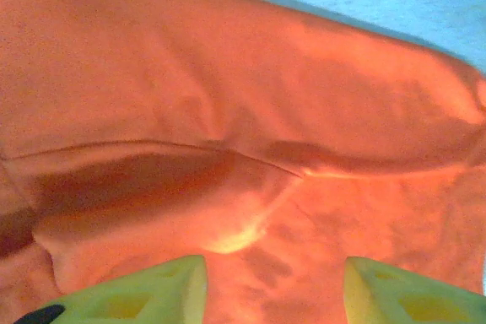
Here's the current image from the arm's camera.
Input: How far should I advance the hand so its fingertips are level with the orange cloth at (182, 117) (centimetres)? Round it. Don't use digits.
Output: Thirteen centimetres.
Input: Tell me if the tool tip is pointed at the orange cloth with no more than 3.1 centimetres of miss.
Output: No.
